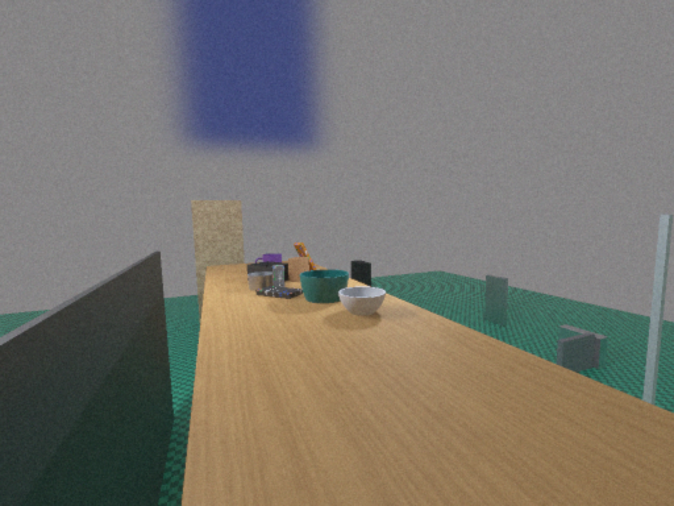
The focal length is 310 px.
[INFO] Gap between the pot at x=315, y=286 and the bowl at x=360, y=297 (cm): 5.2 centimetres
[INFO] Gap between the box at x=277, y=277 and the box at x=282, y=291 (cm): 1.8 centimetres
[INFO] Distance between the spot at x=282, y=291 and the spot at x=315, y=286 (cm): 17.3 centimetres
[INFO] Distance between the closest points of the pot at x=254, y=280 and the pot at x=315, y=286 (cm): 19.0 centimetres
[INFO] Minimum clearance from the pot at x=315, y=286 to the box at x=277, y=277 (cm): 14.1 centimetres
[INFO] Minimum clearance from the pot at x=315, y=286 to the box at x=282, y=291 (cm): 3.3 centimetres
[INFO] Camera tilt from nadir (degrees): 84 deg
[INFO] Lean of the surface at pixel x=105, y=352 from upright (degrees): 0 deg
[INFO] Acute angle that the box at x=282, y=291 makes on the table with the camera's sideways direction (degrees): 27 deg
